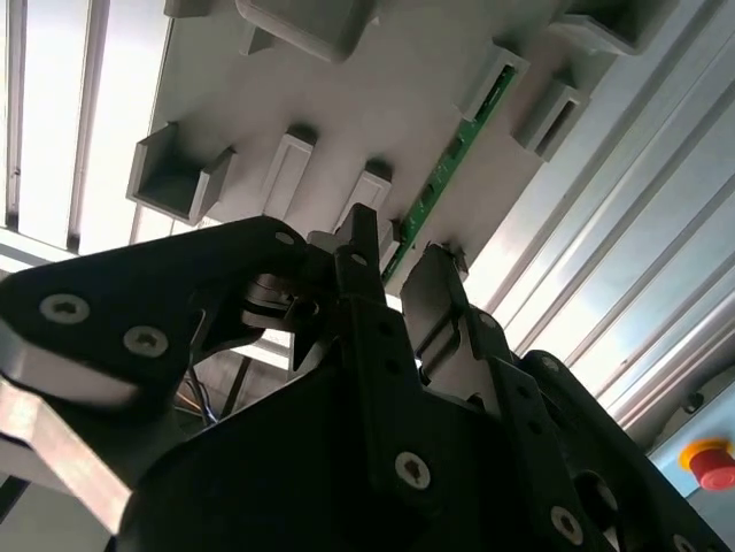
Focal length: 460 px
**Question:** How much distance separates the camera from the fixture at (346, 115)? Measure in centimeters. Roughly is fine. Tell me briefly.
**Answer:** Roughly 25 centimeters.

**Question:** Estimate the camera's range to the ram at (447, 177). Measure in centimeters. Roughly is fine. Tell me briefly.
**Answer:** 24 centimeters or so.

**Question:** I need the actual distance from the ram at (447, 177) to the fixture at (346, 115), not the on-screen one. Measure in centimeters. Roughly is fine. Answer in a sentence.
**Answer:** It's about 6 centimeters.

